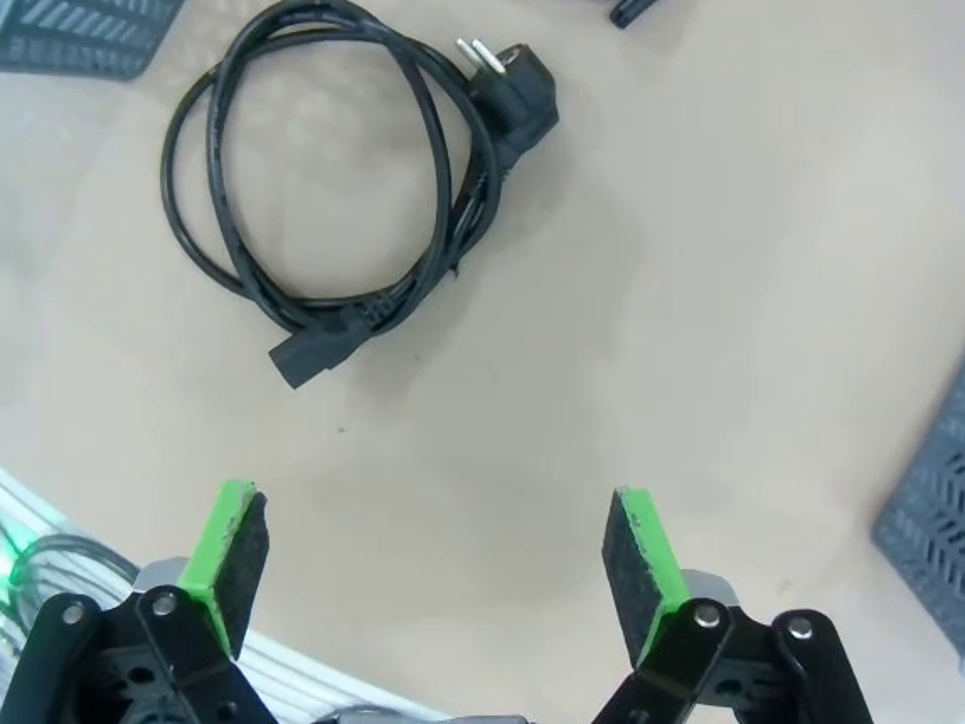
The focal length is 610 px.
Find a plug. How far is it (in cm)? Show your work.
Position in the image: (511, 88)
Endpoints: (478, 107), (552, 74)
Apparent size = sqrt((552 - 478)^2 + (107 - 74)^2) = 81 px
True size ≈ 3.5 cm
Distance from the camera = focal length * true size / apparent size = 610 * 3.5 / 81 = 26.4 cm
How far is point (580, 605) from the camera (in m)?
0.323
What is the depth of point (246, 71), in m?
0.278
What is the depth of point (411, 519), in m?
0.318
